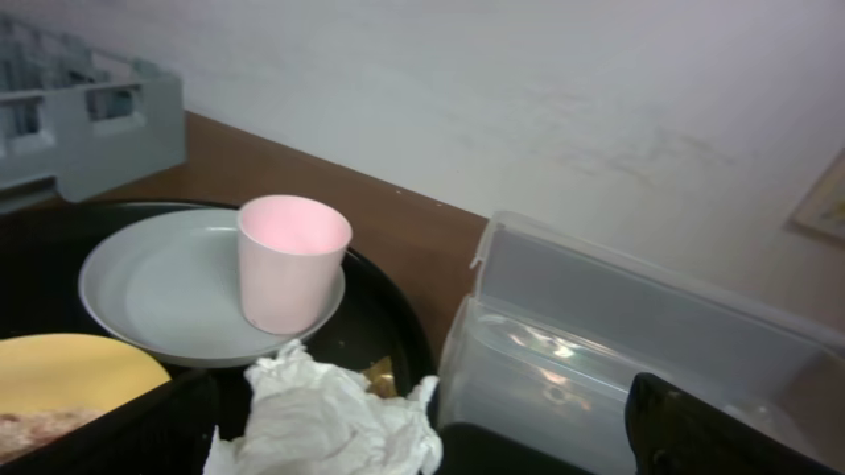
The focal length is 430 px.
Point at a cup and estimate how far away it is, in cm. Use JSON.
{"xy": [295, 232], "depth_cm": 32.6}
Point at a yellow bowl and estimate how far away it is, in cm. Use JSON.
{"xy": [66, 370], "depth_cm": 21.9}
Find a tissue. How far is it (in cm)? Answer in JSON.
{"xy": [326, 429], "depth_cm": 22.4}
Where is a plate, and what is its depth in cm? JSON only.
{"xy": [160, 292], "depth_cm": 32.7}
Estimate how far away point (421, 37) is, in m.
0.551
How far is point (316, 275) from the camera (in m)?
0.282
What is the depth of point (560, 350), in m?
0.403
